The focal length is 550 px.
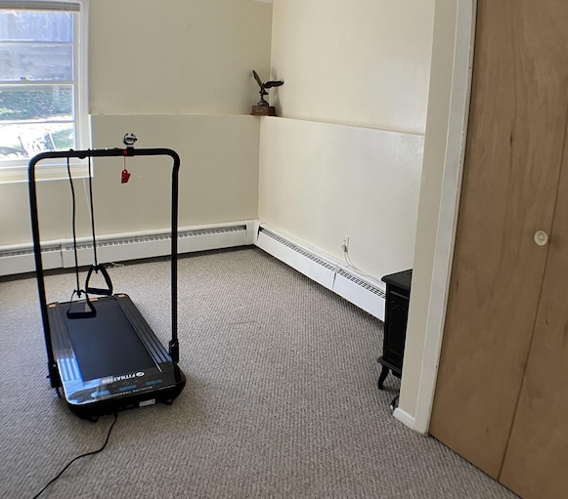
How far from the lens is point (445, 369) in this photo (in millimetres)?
2210

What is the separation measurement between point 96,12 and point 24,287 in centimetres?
197

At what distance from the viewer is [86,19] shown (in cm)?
381

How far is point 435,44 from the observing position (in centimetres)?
203

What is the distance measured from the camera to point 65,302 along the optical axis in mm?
3353

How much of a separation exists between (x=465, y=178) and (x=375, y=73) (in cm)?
158

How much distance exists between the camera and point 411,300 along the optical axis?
7.52 feet

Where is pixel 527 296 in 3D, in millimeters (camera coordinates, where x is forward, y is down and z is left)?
(1884, 159, -823)

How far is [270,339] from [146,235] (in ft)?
5.56

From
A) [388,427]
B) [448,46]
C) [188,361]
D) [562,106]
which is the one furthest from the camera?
[188,361]

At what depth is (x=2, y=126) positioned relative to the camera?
3869 mm

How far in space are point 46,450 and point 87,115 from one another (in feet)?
8.38

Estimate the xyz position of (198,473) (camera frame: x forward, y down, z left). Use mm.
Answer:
(2081, 841, 320)

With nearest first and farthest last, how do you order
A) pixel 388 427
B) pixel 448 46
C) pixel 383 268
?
1. pixel 448 46
2. pixel 388 427
3. pixel 383 268

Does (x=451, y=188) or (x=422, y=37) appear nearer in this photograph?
(x=451, y=188)

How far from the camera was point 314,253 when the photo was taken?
3.97 meters

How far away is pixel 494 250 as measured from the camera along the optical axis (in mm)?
1955

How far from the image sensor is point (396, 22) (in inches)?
124

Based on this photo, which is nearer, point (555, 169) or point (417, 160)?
point (555, 169)

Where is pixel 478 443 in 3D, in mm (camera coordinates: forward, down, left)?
(2145, 748, -748)

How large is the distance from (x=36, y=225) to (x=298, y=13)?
2.72 meters

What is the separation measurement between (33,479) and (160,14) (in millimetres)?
3272
